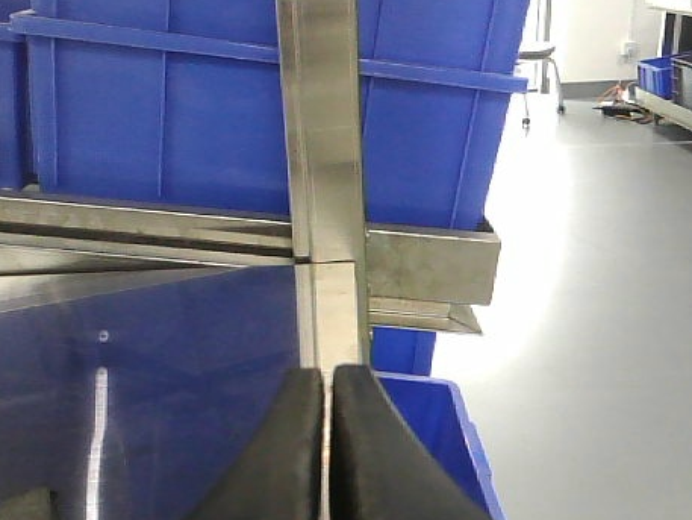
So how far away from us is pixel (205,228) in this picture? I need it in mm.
699

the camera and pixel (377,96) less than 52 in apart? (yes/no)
Yes

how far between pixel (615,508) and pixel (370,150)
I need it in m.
1.199

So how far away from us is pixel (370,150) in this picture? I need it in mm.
737

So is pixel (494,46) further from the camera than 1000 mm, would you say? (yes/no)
No

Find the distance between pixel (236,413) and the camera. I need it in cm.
45.4

